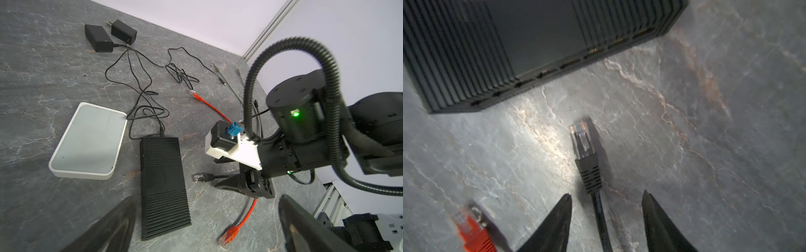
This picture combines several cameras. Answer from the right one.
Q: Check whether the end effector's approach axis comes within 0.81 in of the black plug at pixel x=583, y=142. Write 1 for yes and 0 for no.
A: 0
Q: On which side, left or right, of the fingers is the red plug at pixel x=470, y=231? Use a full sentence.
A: To line up with the red plug at pixel x=470, y=231, the gripper must shift left.
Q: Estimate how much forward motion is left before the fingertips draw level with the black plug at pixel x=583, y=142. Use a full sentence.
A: Along the gripper's pointing direction, the black plug at pixel x=583, y=142 lies ahead of the fingertips by 16 mm.
